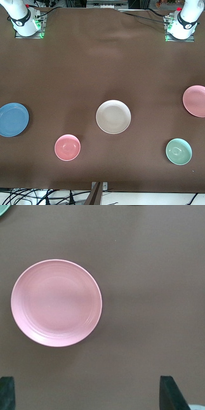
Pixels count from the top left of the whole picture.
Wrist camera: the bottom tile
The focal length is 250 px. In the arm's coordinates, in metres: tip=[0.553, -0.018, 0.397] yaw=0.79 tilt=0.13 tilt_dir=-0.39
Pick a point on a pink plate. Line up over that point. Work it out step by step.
Pink plate: at (56, 301)
Where the gripper would land: (89, 281)
Error right in the image ≈ -0.077 m
Error up in the image ≈ -0.051 m
Image right, in the arm's axes = (cos(yaw), sin(yaw)) = (cos(0.79), sin(0.79)) = (0.704, 0.710)
Image up, in the arm's axes = (-sin(yaw), cos(yaw)) = (-0.710, 0.704)
Move = error right × image right + error up × image up = -0.077 × (0.704, 0.710) + (-0.051) × (-0.710, 0.704) = (-0.018, -0.091) m
Target = tip + move = (0.553, -0.018) + (-0.018, -0.091) = (0.535, -0.109) m
Length of the move = √((-0.018)² + (-0.091)²) = 0.093 m
Lined up already (within 0.02 m)? 0.093 ≥ 0.02, so no
